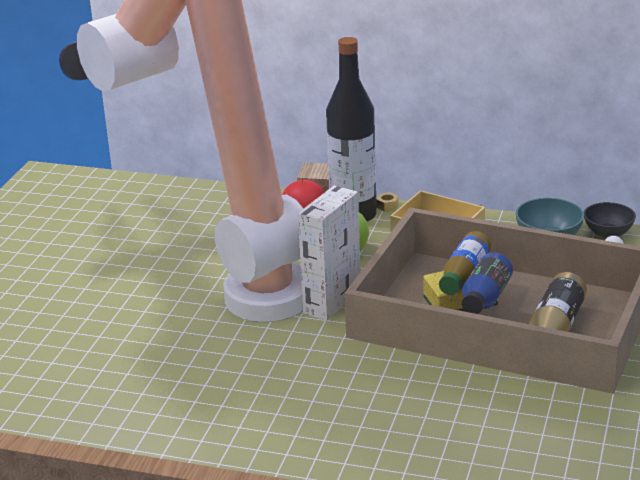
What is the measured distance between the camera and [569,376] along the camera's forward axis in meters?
1.84

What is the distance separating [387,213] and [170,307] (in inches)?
16.59

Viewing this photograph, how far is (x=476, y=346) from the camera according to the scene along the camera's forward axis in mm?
1882

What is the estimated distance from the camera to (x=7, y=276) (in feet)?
7.05

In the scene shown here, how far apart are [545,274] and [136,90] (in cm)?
103.5

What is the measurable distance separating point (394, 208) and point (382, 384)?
481 mm

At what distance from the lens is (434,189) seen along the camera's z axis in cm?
267.5

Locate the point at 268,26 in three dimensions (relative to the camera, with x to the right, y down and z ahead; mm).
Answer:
(-96, -399, 2605)

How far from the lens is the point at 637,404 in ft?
5.93

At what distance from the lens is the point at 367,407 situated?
71.84 inches

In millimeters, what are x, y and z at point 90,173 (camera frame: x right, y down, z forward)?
(-402, -116, 2441)

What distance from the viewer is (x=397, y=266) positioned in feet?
6.86

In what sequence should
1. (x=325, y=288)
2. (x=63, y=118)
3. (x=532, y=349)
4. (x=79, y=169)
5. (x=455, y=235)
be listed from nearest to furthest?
(x=532, y=349) → (x=325, y=288) → (x=455, y=235) → (x=79, y=169) → (x=63, y=118)

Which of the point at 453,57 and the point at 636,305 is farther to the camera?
the point at 453,57

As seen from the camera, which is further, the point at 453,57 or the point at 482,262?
the point at 453,57

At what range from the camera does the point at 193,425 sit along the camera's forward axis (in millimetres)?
1807

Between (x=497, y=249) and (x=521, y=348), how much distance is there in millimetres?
272
